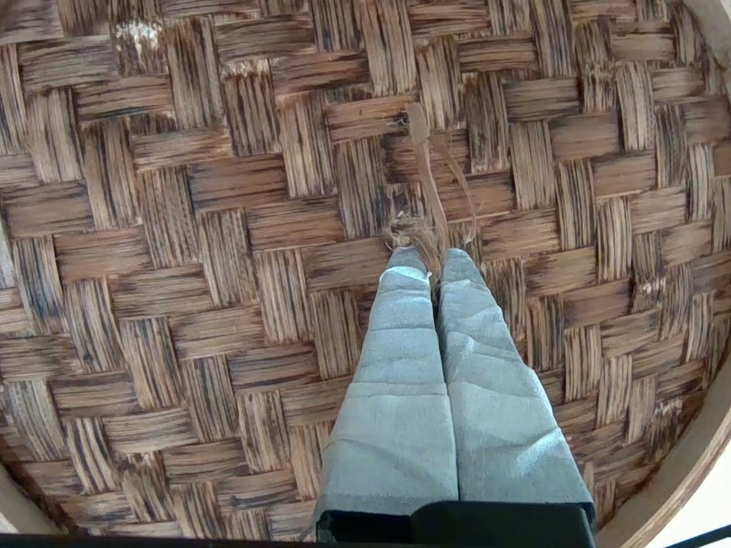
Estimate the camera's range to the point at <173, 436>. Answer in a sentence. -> The photo places the point at <173, 436> at a depth of 17.3 cm.
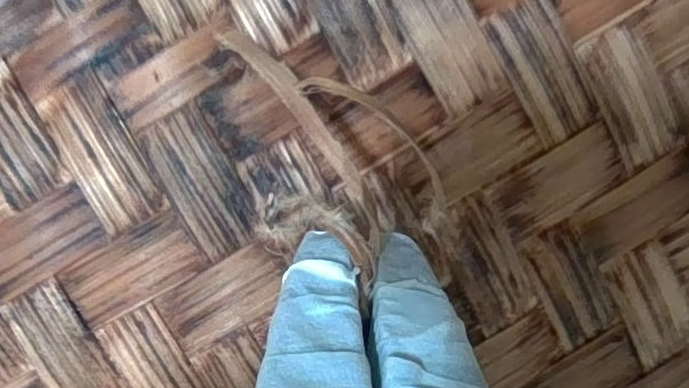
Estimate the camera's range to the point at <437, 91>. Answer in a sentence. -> The photo places the point at <437, 91> at a depth of 14.3 cm.
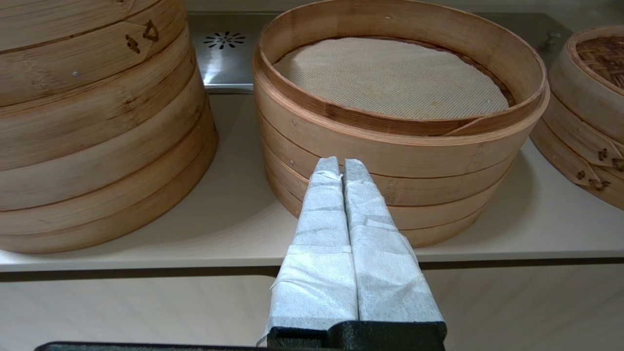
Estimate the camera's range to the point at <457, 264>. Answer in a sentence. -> The photo places the point at <457, 264> at a depth of 32.7 cm.
